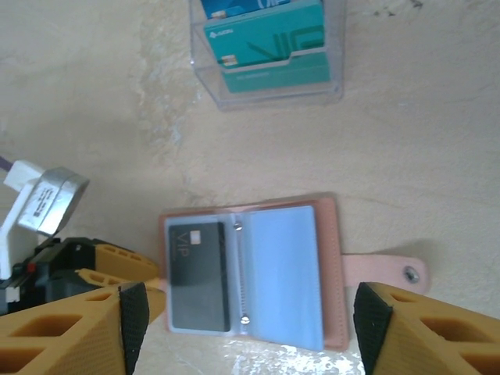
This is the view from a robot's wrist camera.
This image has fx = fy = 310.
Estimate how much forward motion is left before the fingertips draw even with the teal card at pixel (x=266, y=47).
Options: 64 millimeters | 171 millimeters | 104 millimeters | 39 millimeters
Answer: 171 millimeters
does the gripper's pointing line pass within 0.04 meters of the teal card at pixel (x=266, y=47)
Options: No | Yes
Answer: No
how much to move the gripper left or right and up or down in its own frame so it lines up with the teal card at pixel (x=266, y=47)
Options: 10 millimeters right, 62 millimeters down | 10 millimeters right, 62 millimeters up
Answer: 10 millimeters right, 62 millimeters up
